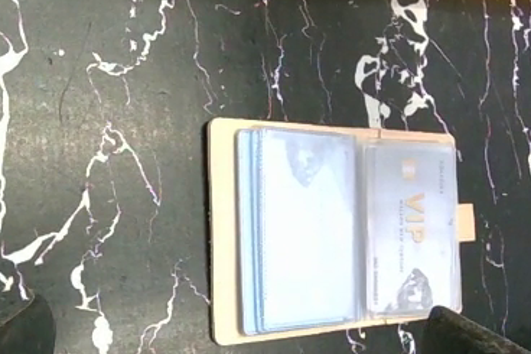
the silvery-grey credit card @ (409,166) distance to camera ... 33.4 cm
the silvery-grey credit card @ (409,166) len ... 9.2 cm
